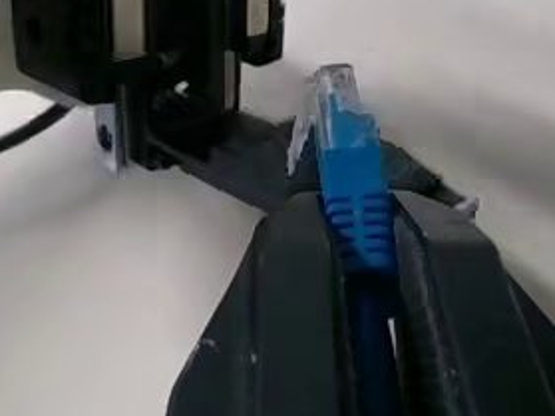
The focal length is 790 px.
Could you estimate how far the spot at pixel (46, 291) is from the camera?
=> 25.5 centimeters
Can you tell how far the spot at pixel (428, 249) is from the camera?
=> 7.7 centimeters
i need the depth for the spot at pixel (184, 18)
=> 16.2 centimeters
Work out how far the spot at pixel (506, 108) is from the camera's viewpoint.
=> 21.8 centimeters
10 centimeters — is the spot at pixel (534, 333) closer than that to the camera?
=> Yep
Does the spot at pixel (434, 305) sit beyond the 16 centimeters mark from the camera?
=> Nope
